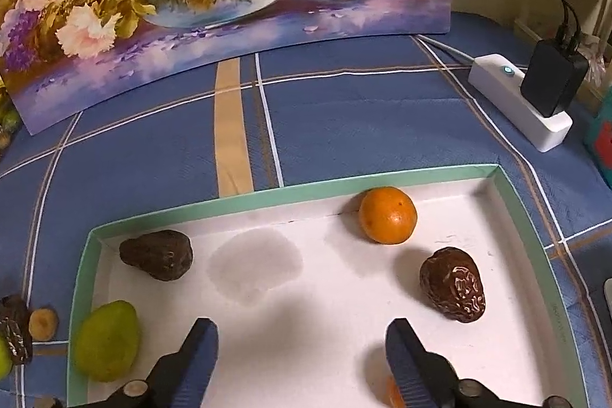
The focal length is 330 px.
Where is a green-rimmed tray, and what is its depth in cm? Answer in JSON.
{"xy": [522, 215], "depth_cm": 17.5}
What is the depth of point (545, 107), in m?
0.210
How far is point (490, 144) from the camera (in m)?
0.235
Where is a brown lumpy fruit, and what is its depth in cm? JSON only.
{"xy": [155, 254], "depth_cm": 18.6}
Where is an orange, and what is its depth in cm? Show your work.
Pixel: (387, 215)
Opposite edges: (358, 215), (417, 215)
Apparent span = 417 - 358 = 59 px
Physical span ~ 3.6 cm
Distance from the camera = focal length * physical span / apparent span = 330 * 3.6 / 59 = 20.1 cm
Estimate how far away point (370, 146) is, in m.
0.240
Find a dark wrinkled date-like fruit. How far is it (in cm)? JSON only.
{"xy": [454, 283], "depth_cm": 15.7}
